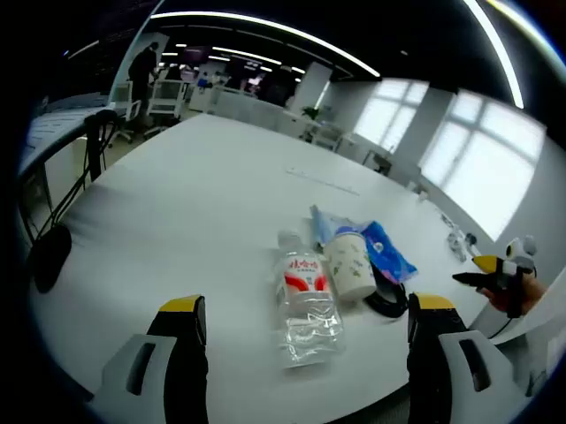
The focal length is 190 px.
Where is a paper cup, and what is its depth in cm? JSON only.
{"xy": [347, 251], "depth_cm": 24.5}
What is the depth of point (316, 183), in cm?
57.1
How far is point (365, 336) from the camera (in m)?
0.204
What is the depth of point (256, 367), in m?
0.132
